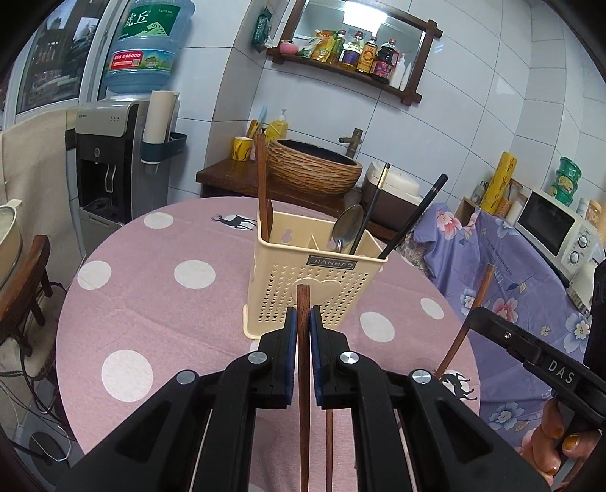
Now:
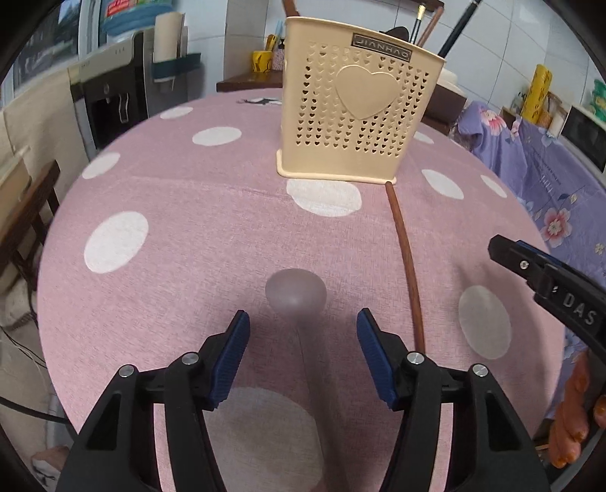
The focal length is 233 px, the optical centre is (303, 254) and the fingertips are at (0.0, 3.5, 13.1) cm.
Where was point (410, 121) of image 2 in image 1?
[348, 305]
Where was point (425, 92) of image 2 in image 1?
[364, 285]
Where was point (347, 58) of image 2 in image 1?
[302, 273]
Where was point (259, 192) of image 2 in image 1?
[230, 354]
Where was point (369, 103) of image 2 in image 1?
[316, 298]
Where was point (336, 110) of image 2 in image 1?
[290, 303]
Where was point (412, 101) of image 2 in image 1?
[351, 293]
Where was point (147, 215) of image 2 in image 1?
[149, 359]
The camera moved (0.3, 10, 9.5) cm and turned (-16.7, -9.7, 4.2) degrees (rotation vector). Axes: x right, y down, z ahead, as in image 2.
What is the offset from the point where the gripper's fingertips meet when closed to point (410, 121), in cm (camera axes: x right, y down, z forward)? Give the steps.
Same point in image 1: (348, 305)
Lens distortion: too large to triangulate
Depth ~ 17.6 cm
Right of the camera ~ 10.0 cm
Down from the camera ~ -12.5 cm
Offset = (right, down, depth) - fingertips = (10.0, -12.5, 17.6) - (0.0, 3.5, 13.1) = (10.0, -16.0, 4.5) cm
If I closed now, would that point be between the fingertips? no
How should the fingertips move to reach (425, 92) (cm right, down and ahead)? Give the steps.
Same point in image 1: (364, 285)
Lens distortion: too large to triangulate
Depth ~ 14.9 cm
Right of the camera ~ 11.0 cm
Down from the camera ~ -14.5 cm
Offset = (right, down, depth) - fingertips = (11.0, -14.5, 14.9) - (0.0, 3.5, 13.1) = (11.0, -18.0, 1.8) cm
If I closed now, would that point be between the fingertips? no
